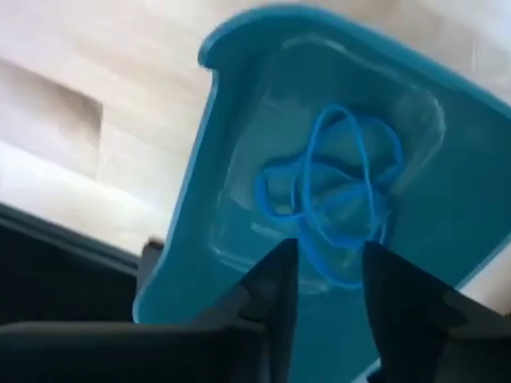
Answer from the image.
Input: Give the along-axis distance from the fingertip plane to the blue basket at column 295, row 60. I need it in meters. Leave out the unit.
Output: 0.05
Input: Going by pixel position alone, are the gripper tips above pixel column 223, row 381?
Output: Yes.
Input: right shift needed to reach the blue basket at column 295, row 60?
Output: No.
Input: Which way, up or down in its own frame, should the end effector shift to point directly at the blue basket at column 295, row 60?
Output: up
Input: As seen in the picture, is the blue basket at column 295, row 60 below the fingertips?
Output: No.
